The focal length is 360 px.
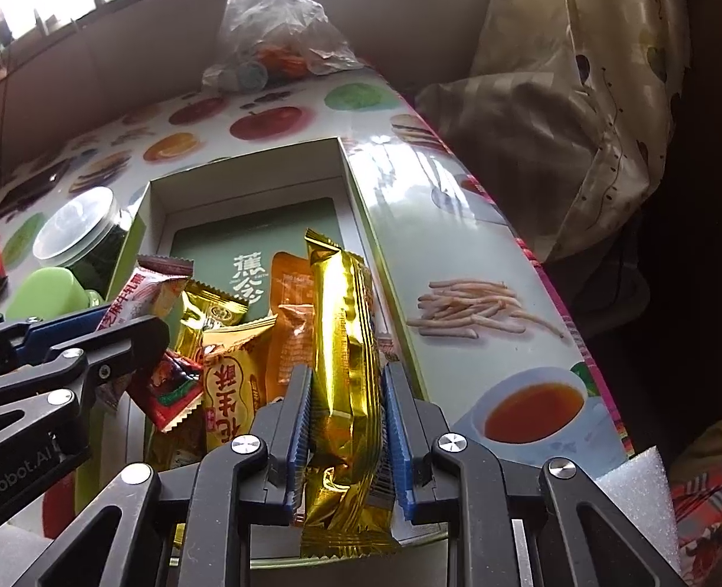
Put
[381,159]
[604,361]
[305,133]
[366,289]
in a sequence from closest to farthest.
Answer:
[366,289] < [381,159] < [305,133] < [604,361]

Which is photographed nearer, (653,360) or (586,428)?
(586,428)

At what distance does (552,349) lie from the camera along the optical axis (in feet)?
0.536

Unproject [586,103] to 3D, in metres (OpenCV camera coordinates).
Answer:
(0.341, -0.278, 0.411)

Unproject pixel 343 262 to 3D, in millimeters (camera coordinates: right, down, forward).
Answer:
(-7, -13, 147)

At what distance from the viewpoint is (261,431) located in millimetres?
87

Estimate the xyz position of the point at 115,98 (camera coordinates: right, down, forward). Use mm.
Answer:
(-442, -350, 477)

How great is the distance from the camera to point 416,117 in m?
0.337

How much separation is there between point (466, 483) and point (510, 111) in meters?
0.546

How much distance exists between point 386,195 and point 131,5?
59.0 centimetres

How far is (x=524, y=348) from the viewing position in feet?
0.543

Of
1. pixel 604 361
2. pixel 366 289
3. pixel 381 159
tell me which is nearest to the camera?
pixel 366 289

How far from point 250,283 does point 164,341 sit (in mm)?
80

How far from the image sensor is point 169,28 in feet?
1.395

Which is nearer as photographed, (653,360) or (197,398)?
(197,398)

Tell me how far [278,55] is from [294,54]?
0.022m

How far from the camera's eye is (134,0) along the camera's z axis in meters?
0.369

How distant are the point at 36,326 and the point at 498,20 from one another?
711 millimetres

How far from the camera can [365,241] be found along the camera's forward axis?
0.206m

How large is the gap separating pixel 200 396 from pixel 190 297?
63mm

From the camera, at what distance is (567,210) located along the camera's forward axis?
45.7 centimetres

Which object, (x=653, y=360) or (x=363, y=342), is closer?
(x=363, y=342)

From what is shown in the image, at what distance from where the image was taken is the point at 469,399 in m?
0.153
